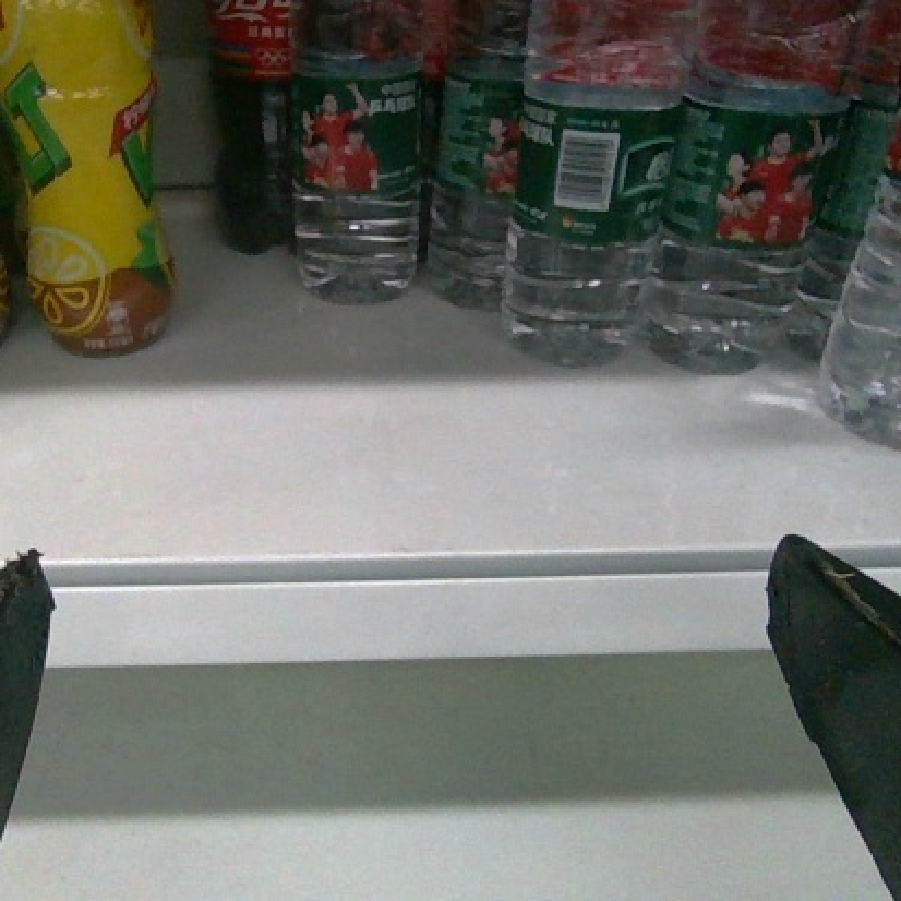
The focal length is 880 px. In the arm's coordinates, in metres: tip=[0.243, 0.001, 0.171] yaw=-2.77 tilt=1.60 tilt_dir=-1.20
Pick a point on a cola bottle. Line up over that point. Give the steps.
Cola bottle: pixel (254, 75)
Spot straight below the gripper: below the image
Error right in the image ≈ -0.044 m
Error up in the image ≈ 0.399 m
Image right, in the arm's axes = (cos(yaw), sin(yaw)) = (cos(-2.77), sin(-2.77)) = (-0.932, -0.363)
Image up, in the arm's axes = (-sin(yaw), cos(yaw)) = (0.363, -0.932)
Move = error right * image right + error up * image up = -0.044 * (-0.932, -0.363) + 0.399 * (0.363, -0.932) = (0.186, -0.356) m
Goal = tip + move = (0.243, 0.001) + (0.186, -0.356) = (0.429, -0.355) m
Distance to move = sqrt(0.186^2 + (-0.356)^2) = 0.402 m
Lined up before moving (within 0.02 m)? 0.402 >= 0.02, so no
